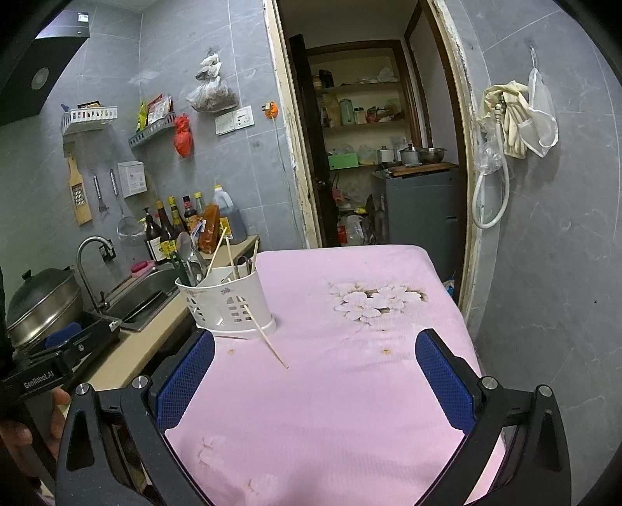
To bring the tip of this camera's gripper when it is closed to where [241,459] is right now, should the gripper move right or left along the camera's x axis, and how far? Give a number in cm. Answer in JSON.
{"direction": "left", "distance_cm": 8.9}

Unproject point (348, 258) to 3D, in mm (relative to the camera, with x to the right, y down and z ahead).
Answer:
(97, -12, 643)

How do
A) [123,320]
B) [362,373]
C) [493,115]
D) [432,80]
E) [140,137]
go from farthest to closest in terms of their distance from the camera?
1. [432,80]
2. [140,137]
3. [123,320]
4. [493,115]
5. [362,373]

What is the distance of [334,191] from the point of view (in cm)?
196.5

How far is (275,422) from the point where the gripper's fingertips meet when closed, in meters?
0.223

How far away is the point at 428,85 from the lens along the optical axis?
4.121 ft

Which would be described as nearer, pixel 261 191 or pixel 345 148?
pixel 261 191

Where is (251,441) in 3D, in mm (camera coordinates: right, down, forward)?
(-78, 228, 234)

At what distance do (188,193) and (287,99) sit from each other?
619 millimetres

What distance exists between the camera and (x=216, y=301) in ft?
1.311

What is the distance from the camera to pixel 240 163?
895 millimetres

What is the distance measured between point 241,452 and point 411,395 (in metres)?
0.232

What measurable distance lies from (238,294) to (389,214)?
1.057 m

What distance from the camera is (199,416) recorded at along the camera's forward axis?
270 millimetres

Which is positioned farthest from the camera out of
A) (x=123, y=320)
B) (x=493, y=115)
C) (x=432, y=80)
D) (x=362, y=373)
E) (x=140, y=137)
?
(x=432, y=80)

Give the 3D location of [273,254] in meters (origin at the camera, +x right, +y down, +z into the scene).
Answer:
(-0.113, -0.023, 0.684)

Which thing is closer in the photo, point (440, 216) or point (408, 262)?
point (408, 262)

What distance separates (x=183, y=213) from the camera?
1021 millimetres

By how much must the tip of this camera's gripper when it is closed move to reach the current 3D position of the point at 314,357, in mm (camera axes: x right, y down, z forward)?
(2, 115, 236)

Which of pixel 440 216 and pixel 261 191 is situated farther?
pixel 440 216

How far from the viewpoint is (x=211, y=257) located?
86.5 centimetres

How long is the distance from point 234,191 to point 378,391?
928 millimetres

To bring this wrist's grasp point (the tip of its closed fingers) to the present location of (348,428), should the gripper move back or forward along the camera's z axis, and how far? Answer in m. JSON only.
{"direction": "forward", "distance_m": 0.110}

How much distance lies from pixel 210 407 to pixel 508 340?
1082mm

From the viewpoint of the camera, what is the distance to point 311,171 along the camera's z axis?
3.177 feet

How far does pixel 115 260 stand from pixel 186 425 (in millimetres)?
878

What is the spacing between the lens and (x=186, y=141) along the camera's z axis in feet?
2.680
